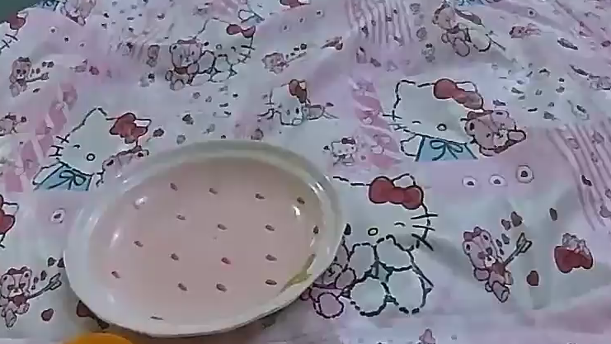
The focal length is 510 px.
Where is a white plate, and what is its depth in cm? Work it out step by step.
Position in the image: (206, 237)
Edges: (68, 279), (337, 198)
Size in pixels = √((337 - 68)² + (279 - 198)²) = 281 px
Physical size ≈ 19.5 cm
Distance = focal length × physical size / size in pixels = 510 × 19.5 / 281 = 35.4 cm
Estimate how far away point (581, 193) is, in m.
0.331
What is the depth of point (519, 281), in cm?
30.3
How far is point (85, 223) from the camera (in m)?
0.364
